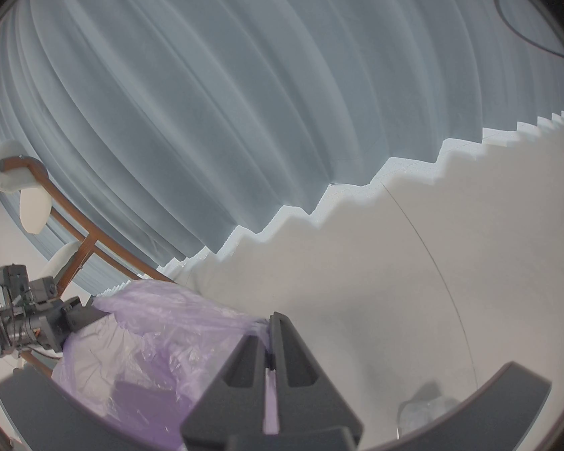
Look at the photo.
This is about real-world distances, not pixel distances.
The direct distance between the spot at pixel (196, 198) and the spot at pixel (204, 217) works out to 7.3cm.
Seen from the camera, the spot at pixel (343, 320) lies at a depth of 28.8cm.
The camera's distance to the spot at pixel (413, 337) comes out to 20.5cm.
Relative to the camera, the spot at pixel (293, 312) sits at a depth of 34.8cm.
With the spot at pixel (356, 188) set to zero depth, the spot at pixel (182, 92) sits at -17.7cm.
